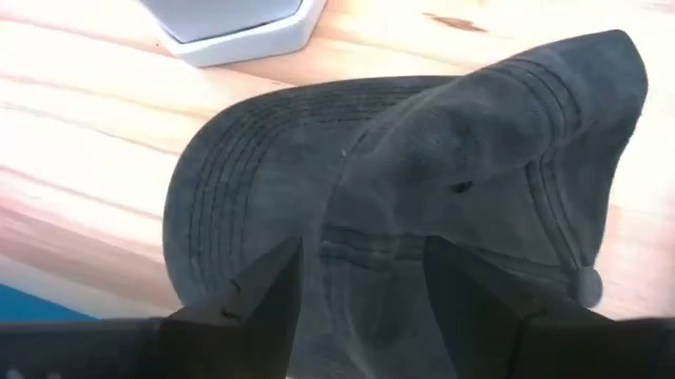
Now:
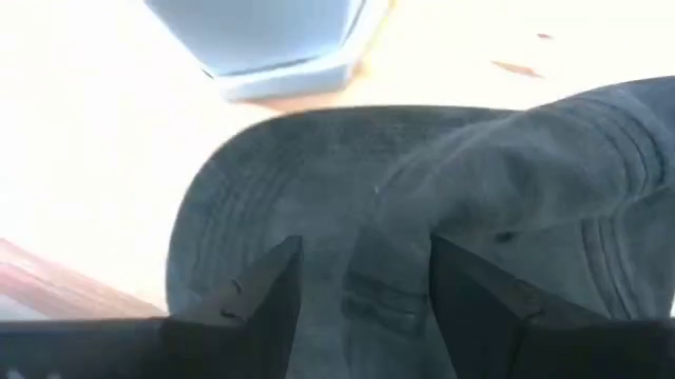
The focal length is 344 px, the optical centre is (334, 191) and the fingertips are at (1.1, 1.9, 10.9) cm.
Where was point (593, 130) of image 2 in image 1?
[520, 85]
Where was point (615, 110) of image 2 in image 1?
[539, 66]
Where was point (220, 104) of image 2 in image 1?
[188, 70]
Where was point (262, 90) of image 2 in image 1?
[225, 53]
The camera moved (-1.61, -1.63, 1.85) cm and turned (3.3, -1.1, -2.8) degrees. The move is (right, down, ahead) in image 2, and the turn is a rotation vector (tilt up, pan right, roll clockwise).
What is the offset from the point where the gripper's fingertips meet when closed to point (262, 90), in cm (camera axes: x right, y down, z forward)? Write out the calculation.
Same point in image 1: (225, 53)
Lens distortion: small
Corrected for the turn = (225, 53) rotated by (-3.3, 1.1, 2.8) degrees = (241, 71)
Disparity in x = 241 - 262 = -21 px
Pixels from centre = 241 - 334 = -93 px
Depth = (focal length × move right - pixels from centre × move ahead) / disparity = (344 × (-1.61) - (-93) × 1.85) / (-21) = (-553.84 - (-172.05)) / (-21) = -381.79 / (-21) = 18.2 cm
Right of the camera = (x - centre x) × depth / focal length = (262 - 334) × 18.2 / 344 = -3.8 cm
Down from the camera = (y - centre y) × depth / focal length = (90 - 191) × 18.2 / 344 = -5.3 cm
Offset = (right, down, depth) - fingertips = (-3.8, -5.3, 18.2) - (1.1, 1.9, 10.9) = (-4.9, -7.2, 7.3) cm
Between the fingers? no
